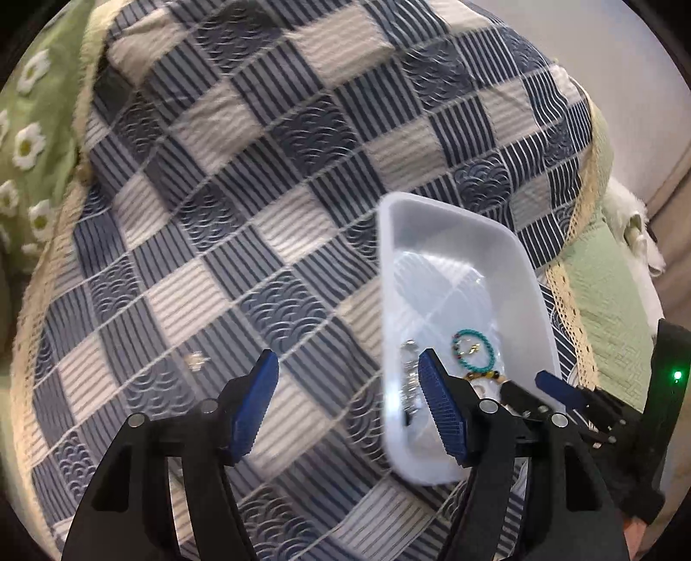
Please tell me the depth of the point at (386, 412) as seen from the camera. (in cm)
16.2 centimetres

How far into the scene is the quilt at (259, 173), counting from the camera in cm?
25.6 centimetres

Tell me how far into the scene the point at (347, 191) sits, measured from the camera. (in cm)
28.4 centimetres

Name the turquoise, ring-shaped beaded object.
a bracelet

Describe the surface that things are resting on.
a navy and white checked patchwork cloth

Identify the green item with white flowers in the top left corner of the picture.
a floral fabric, possibly a pillow

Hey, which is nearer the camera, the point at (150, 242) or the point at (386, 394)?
the point at (386, 394)

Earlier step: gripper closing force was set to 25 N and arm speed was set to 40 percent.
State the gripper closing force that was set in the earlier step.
The gripper closing force was set to 25 N.

